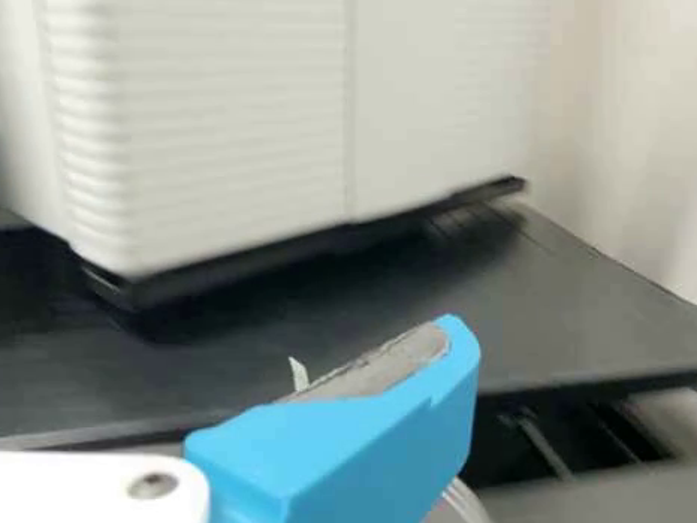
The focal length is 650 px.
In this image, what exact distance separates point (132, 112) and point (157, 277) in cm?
7.1

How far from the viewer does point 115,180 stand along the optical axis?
256 mm

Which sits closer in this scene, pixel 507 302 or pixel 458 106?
pixel 507 302

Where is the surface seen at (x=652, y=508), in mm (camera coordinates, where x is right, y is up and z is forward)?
(88, -72, 191)

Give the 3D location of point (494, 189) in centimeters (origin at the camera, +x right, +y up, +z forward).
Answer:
(10.1, 5.0, 44.6)

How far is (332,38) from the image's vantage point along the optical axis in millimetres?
302

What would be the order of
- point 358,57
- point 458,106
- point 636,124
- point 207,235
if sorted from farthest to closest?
point 636,124 > point 458,106 > point 358,57 > point 207,235

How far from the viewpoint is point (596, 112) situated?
0.457 meters

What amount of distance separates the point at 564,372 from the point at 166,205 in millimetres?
177

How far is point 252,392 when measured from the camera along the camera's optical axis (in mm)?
258

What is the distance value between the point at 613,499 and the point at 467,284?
16.8 cm

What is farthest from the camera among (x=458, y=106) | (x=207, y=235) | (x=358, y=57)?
(x=458, y=106)

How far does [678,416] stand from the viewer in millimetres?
331

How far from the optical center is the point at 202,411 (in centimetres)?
24.7

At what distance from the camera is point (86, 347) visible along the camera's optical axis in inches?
11.58

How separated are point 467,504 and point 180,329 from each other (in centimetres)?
16.7

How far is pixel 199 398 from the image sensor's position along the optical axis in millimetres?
255

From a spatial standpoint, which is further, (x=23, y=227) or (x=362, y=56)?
(x=23, y=227)

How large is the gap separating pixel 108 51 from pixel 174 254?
8.4 centimetres

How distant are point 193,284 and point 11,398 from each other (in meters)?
0.082

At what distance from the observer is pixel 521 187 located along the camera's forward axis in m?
0.469

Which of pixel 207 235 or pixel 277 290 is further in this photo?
pixel 277 290

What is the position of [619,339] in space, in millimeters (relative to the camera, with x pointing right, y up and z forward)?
(122, -35, 292)
